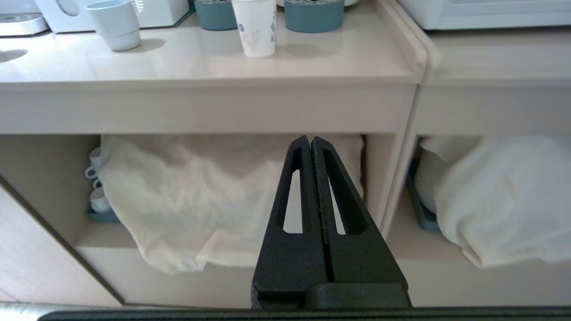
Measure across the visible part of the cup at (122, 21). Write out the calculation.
Physical size ≈ 7.3 cm
Edge pixels: (97, 32), (136, 16)
Size in pixels = sqrt((136 - 97)^2 + (32 - 16)^2) = 42 px
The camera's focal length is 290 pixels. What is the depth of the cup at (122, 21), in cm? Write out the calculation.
Distance = focal length * physical size / size in pixels = 290 * 7.3 / 42 = 50.4 cm
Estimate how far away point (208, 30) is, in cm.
60.6
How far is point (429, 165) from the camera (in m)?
0.747
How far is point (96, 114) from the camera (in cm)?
49.3
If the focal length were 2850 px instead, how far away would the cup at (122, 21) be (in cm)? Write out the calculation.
Distance = focal length * physical size / size in pixels = 2850 * 7.3 / 42 = 495.4 cm
